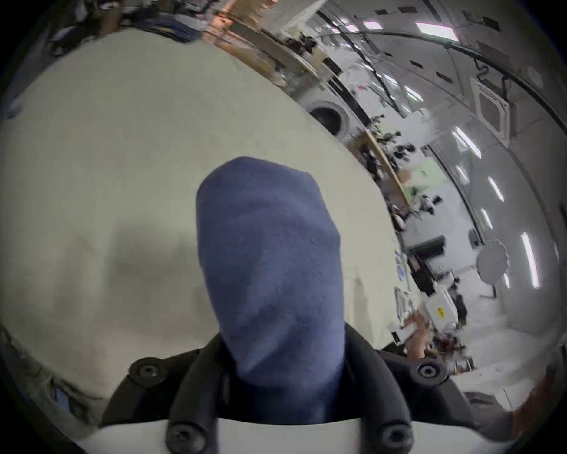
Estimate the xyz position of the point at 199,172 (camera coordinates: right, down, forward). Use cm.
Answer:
(-13.3, -8.6, 24.6)

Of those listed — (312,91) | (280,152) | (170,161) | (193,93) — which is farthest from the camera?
(312,91)

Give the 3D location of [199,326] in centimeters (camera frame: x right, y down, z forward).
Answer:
(-10.3, 12.1, 17.2)

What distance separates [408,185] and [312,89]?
4804mm

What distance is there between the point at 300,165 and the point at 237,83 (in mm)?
371

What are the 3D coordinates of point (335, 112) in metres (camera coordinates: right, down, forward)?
(0.432, -0.953, 1.196)

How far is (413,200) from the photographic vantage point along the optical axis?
354.3 cm

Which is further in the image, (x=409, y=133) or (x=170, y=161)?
(x=409, y=133)

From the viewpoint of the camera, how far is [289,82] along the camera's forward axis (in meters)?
1.227

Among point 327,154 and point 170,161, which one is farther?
point 327,154

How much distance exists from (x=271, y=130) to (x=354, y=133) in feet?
4.148

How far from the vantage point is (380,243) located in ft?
2.518

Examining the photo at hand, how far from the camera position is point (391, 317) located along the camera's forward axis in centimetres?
59.0

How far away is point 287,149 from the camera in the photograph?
463 mm

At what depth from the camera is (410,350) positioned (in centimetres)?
29.6

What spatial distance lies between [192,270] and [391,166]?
2.680m

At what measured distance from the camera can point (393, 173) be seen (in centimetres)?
166.3

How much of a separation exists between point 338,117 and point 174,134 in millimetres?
1431

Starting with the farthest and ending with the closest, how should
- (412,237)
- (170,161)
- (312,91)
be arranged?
(412,237) → (312,91) → (170,161)

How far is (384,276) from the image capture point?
2.170ft

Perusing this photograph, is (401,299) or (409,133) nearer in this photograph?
(401,299)

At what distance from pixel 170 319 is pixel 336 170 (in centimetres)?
72.9

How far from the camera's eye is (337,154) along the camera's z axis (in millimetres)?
819
